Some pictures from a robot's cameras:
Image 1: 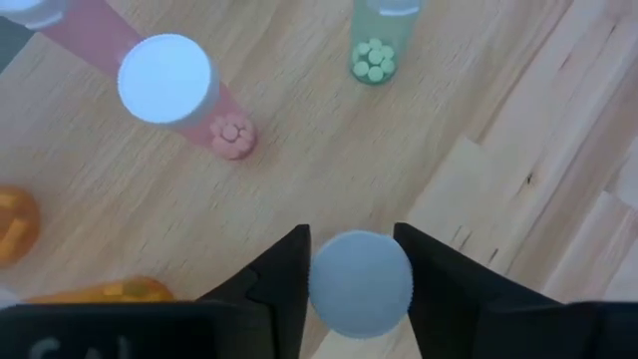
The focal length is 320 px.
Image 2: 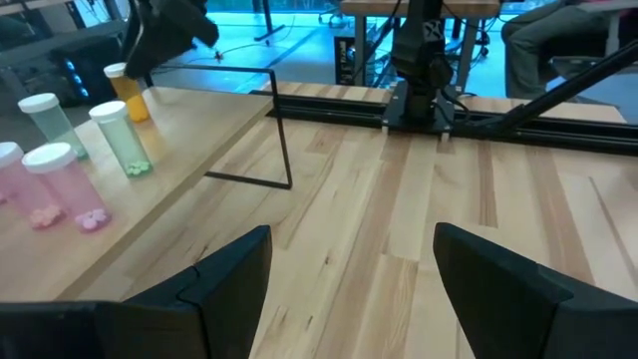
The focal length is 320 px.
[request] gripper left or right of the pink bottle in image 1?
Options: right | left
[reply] right
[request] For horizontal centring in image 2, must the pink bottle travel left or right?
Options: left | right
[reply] right
